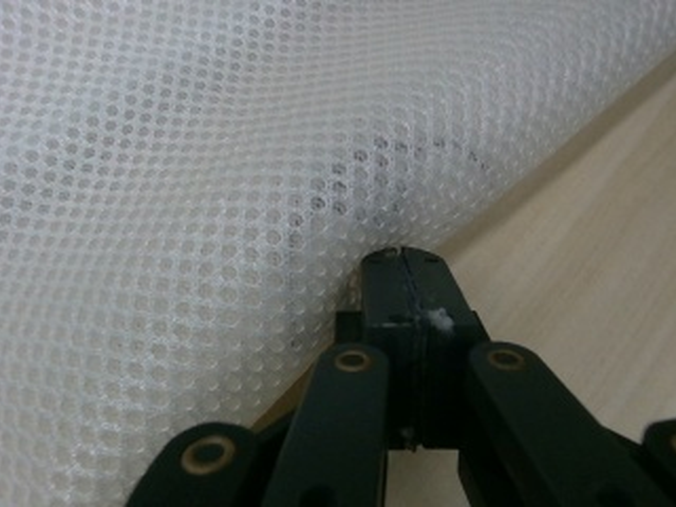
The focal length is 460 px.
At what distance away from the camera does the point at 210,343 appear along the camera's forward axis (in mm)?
91

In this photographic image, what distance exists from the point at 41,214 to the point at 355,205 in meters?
0.07

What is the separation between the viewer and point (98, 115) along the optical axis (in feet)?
0.39

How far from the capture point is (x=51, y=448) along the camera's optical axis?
85 mm

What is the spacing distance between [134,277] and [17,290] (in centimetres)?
2.6

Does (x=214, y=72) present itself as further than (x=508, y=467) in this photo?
Yes

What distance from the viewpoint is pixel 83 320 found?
0.09 metres

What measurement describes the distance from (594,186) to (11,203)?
0.485 feet

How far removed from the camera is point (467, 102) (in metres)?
0.10

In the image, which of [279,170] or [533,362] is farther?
[279,170]

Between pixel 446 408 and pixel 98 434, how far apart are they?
6.3 cm

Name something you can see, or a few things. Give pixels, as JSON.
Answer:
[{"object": "mesh", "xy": [159, 212]}]

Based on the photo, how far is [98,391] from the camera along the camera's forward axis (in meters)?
0.09

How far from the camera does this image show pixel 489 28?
117 millimetres

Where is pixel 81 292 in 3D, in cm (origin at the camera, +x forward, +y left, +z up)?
(9.6, 5.2, -0.8)

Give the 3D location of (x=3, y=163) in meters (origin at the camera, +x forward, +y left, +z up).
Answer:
(0.110, 0.077, 0.021)

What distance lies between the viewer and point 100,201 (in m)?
0.11

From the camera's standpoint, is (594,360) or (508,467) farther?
(594,360)
